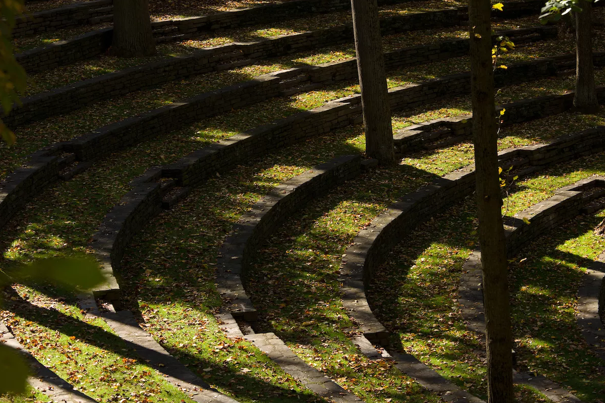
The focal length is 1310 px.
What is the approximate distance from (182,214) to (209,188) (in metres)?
2.11

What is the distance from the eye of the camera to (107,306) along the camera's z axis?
608 inches

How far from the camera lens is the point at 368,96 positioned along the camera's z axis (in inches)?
1082

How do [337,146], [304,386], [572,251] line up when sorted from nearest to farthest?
[304,386] < [572,251] < [337,146]

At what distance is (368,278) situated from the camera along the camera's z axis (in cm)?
2100

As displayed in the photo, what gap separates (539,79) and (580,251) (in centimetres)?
1450

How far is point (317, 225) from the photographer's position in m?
23.3

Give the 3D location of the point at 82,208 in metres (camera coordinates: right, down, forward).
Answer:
(-3.44, 0.12, 20.56)

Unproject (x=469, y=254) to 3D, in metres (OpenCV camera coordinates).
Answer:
(2.91, 0.91, 22.80)

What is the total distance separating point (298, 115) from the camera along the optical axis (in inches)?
1164

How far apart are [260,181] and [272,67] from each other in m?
9.88

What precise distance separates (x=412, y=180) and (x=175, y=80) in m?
7.78

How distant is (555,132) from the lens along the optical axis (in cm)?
3183

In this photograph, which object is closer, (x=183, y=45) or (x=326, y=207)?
(x=326, y=207)

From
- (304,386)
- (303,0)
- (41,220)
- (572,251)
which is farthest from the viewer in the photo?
(303,0)

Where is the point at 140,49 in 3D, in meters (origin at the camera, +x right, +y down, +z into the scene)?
(-4.00, -3.75, 32.44)

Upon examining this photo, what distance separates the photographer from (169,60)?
1248 inches

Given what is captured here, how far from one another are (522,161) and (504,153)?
1.66 feet

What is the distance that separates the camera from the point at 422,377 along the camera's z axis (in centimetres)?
1423

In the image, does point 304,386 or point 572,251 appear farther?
point 572,251

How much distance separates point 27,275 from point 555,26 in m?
40.3

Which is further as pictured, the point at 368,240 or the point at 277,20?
the point at 277,20

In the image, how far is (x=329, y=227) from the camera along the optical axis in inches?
907
